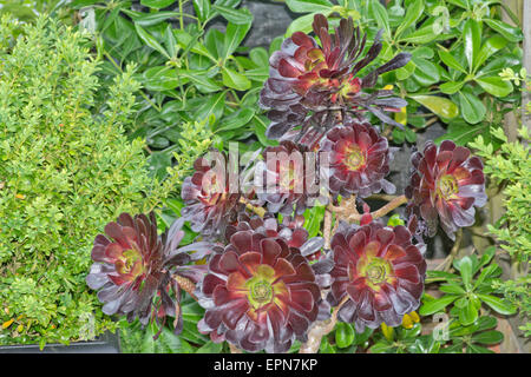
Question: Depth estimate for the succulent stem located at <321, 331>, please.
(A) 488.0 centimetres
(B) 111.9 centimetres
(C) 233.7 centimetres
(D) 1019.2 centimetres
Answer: B

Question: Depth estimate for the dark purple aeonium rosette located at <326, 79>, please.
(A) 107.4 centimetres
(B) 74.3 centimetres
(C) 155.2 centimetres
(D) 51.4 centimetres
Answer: A

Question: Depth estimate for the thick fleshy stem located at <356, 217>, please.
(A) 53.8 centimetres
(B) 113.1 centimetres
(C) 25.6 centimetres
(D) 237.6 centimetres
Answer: B

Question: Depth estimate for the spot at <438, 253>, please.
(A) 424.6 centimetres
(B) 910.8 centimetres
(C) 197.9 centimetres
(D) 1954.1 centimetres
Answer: C

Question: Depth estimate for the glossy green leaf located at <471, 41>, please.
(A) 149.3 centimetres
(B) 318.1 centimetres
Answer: A

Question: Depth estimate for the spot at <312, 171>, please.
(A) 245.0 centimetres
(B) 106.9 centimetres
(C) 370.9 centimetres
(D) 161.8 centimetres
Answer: B

